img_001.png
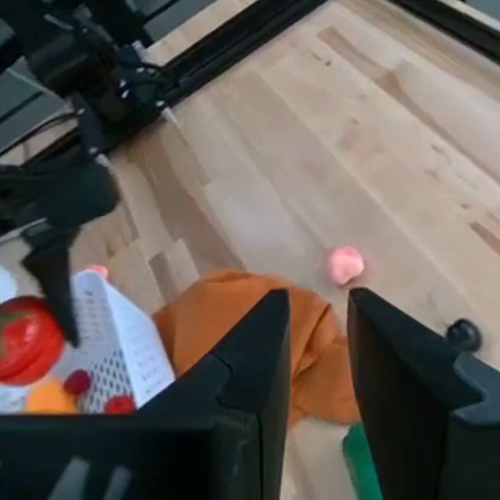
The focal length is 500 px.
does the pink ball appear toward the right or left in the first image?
right
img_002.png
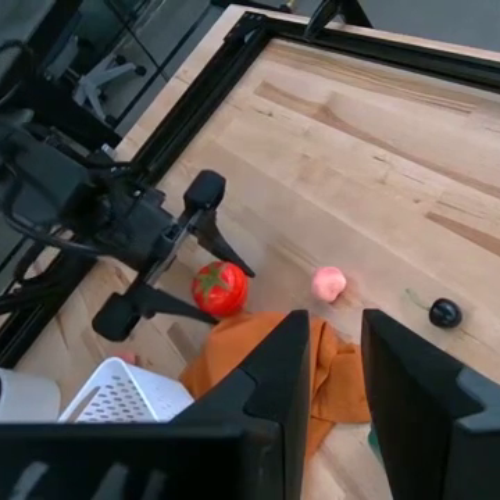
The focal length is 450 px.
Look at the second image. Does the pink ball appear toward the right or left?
right
